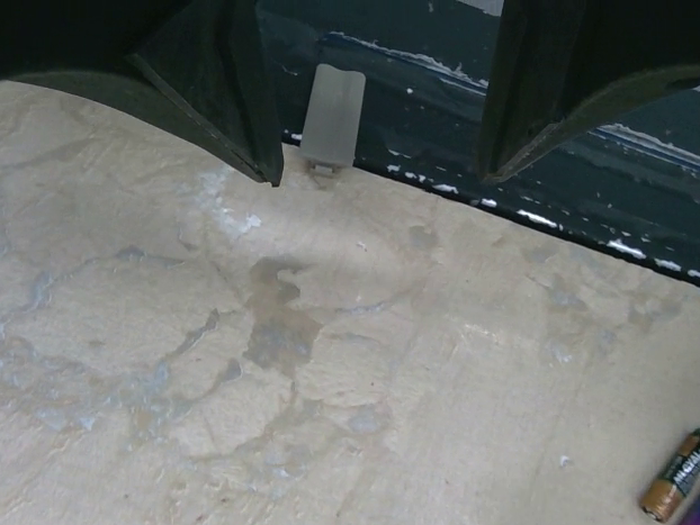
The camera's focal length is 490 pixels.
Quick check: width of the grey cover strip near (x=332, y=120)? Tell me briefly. The breadth of the grey cover strip near (x=332, y=120) is about 2.4 cm.
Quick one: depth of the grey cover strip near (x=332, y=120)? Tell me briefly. The camera sees the grey cover strip near (x=332, y=120) at a depth of 22.1 cm.
